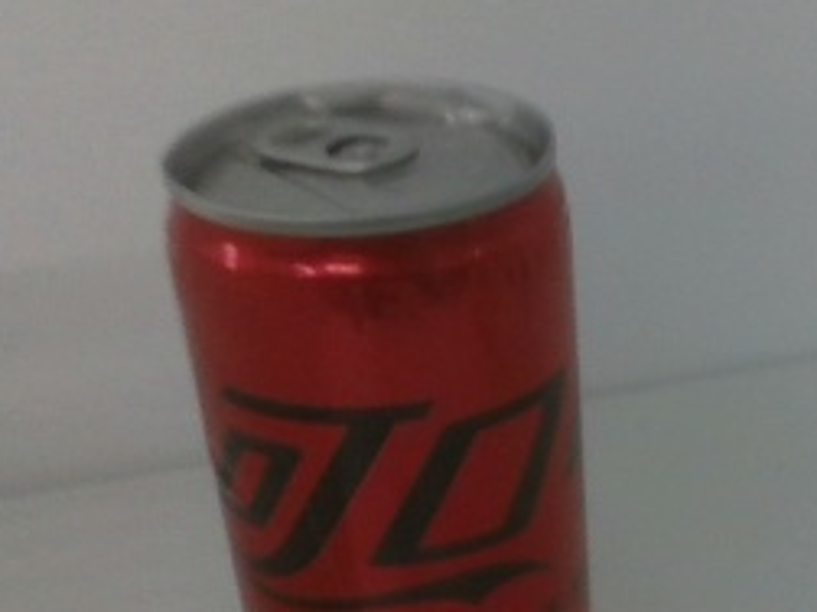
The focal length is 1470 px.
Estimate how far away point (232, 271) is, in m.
0.181
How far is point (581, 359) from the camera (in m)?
0.458
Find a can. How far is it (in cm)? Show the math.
Pixel: (388, 528)
Edges: (232, 552), (584, 508)
Span in pixels = sqrt((584 - 232)^2 + (552 - 508)^2) = 355 px
Physical span ≈ 5.2 cm
Distance from the camera = focal length * physical span / span in pixels = 1470 * 5.2 / 355 = 21.5 cm
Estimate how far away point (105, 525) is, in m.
0.395
